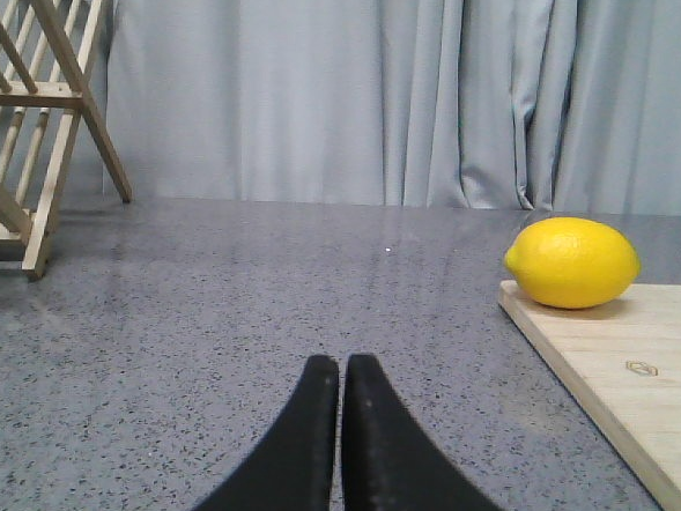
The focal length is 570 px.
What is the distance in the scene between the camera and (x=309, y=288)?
473 mm

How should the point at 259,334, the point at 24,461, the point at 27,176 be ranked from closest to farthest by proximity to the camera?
the point at 24,461, the point at 259,334, the point at 27,176

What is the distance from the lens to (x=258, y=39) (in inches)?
28.54

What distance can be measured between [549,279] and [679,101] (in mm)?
558

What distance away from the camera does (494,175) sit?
2.518 ft

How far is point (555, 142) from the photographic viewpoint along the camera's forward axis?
0.750m

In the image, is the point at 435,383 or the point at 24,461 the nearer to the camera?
the point at 24,461

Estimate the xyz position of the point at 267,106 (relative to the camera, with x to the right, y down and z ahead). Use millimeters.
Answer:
(-96, -196, 746)

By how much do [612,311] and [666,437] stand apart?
155 millimetres

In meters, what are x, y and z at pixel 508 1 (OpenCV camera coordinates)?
(0.202, -0.307, 0.681)

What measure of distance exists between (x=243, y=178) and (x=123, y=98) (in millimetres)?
177

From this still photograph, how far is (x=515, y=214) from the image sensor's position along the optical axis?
75.8 centimetres

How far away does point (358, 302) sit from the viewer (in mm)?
451

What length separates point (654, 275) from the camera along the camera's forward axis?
55.0 centimetres

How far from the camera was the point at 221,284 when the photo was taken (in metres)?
0.472

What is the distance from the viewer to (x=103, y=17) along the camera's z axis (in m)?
0.615

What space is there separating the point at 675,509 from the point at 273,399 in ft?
0.624

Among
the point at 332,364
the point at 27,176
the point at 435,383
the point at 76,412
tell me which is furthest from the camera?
the point at 27,176

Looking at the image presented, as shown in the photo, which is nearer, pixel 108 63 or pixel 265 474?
pixel 265 474

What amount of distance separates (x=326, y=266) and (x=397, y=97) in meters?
0.318

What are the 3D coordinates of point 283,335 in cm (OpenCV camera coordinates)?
(-3.8, 5.4, 38.8)

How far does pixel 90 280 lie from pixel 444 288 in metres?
0.293

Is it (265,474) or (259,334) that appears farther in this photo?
(259,334)
